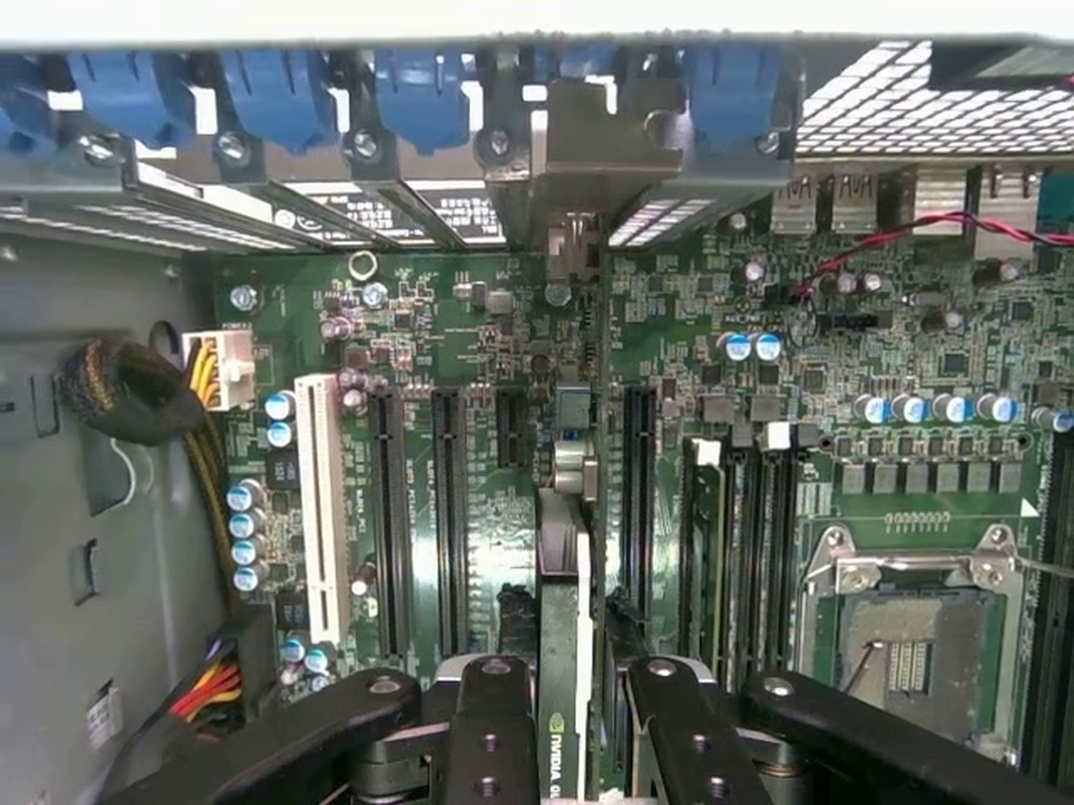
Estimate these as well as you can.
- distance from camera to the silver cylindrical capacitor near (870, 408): 21.1 centimetres
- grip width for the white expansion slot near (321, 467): 1.2 centimetres
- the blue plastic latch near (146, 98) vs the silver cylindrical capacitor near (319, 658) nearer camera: The blue plastic latch
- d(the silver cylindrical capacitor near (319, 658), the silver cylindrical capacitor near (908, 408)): 21.0 centimetres
